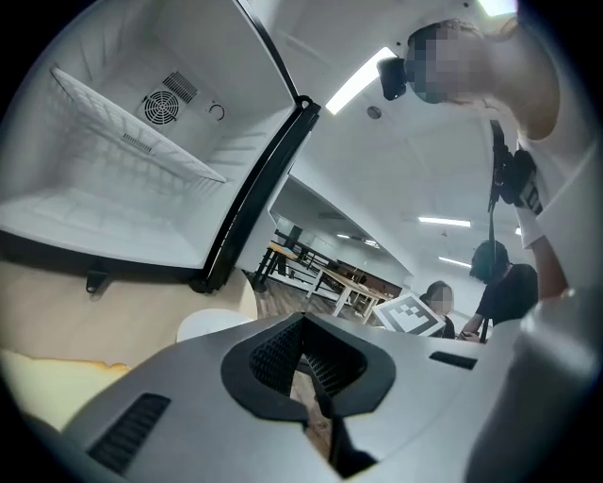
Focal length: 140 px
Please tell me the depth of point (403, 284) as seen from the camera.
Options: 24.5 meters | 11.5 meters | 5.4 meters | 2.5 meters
5.4 meters

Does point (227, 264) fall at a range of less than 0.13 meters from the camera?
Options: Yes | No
No

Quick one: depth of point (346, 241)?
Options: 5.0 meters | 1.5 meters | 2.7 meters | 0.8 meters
5.0 meters

